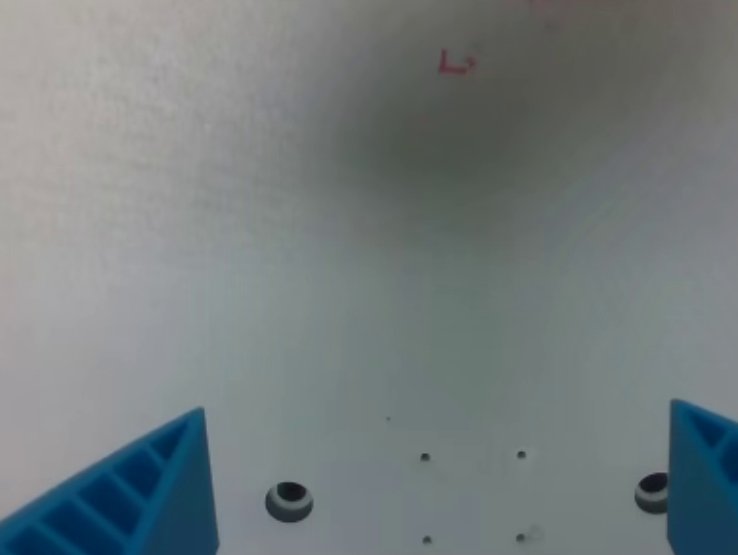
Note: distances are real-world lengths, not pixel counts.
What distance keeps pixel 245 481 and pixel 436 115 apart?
0.155m

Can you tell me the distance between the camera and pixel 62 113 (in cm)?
39.1

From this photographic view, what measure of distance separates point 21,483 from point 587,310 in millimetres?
219

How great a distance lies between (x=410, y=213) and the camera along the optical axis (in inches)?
15.64

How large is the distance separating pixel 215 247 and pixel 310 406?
0.224 feet

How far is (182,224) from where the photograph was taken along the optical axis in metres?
0.402

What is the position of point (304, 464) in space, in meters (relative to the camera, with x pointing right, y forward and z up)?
(-0.024, 0.431, -0.070)

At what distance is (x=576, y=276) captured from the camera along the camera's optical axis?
1.321 ft

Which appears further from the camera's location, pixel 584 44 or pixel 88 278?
pixel 88 278

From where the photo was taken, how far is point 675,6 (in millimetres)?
371

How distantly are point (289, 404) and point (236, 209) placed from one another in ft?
0.247

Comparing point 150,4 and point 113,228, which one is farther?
point 113,228

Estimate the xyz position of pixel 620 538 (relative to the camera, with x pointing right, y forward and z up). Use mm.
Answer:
(97, 438, -101)

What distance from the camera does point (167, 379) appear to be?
1.383 ft

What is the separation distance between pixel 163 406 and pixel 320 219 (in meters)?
0.093

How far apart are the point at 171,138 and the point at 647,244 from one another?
16.5 cm

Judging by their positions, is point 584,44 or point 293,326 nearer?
point 584,44

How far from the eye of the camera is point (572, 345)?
0.411 m

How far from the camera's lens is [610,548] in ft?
1.442

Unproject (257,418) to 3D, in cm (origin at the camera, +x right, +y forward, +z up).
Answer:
(-4.1, 42.5, -5.2)

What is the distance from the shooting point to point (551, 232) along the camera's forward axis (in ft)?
1.304
